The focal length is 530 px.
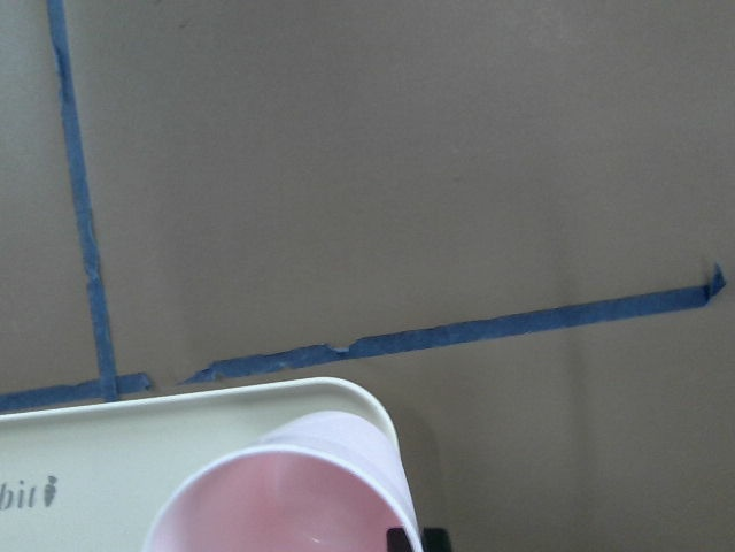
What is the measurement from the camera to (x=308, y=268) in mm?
274

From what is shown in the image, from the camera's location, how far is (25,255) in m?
0.300

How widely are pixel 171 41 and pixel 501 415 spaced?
0.263 meters

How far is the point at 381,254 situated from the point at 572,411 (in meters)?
0.118

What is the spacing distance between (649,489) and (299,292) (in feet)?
0.625

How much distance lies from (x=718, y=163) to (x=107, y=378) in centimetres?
32.6

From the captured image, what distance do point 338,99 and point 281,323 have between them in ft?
0.392

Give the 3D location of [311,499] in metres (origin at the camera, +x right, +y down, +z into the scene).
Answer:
(-0.024, 0.093, 0.220)

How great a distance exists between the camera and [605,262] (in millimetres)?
251

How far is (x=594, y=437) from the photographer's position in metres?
0.249

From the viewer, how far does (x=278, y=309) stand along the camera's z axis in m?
0.275

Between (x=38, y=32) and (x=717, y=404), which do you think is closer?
(x=717, y=404)

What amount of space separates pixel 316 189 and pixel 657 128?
0.548 feet

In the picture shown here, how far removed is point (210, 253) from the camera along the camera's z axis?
0.926ft

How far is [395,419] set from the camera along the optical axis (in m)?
0.264

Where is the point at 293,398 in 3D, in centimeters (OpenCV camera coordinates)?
(-3.8, 6.3, 26.8)

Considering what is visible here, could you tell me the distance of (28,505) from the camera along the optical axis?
0.291 m

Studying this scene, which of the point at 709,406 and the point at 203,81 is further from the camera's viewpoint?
the point at 203,81

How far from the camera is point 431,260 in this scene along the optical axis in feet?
0.867

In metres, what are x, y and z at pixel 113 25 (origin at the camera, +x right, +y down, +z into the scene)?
(-0.143, -0.139, 0.297)

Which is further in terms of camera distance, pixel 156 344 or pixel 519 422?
pixel 156 344
